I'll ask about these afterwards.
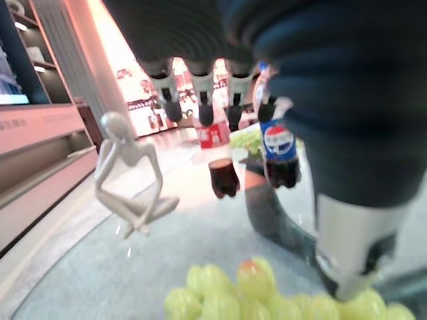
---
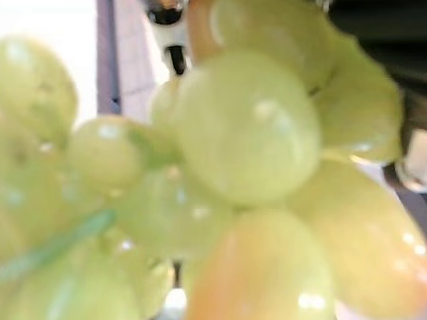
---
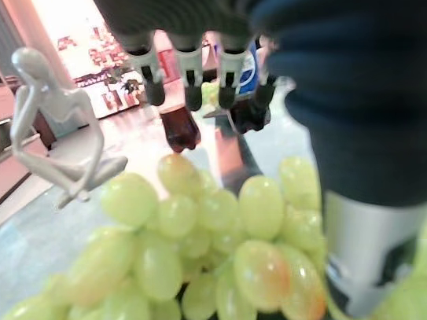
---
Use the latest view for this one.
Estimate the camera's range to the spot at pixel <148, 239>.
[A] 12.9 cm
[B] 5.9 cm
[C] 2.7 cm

[A]

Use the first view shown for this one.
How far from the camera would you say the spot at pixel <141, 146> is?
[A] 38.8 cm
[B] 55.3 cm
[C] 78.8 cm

[A]

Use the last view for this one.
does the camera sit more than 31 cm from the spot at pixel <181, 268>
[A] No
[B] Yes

[A]

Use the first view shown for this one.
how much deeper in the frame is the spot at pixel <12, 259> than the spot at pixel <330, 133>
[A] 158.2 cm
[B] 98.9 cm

[B]

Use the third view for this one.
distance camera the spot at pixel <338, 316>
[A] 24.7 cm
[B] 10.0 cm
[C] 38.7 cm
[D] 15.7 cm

[B]

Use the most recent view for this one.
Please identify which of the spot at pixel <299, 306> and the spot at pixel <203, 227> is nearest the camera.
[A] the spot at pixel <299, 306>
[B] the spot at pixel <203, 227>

[A]

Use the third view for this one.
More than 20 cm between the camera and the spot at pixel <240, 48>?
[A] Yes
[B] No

[B]

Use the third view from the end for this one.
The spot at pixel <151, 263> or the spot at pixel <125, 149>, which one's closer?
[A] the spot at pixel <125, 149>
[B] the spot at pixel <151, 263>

[B]

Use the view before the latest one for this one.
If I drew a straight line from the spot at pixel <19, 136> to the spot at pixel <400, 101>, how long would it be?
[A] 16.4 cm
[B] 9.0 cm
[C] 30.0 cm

[B]

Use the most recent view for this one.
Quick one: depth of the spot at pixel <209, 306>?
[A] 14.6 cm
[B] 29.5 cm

[A]

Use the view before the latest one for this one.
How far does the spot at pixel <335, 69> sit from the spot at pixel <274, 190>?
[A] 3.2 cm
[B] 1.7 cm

[A]

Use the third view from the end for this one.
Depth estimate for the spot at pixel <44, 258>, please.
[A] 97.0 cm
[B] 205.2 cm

[A]

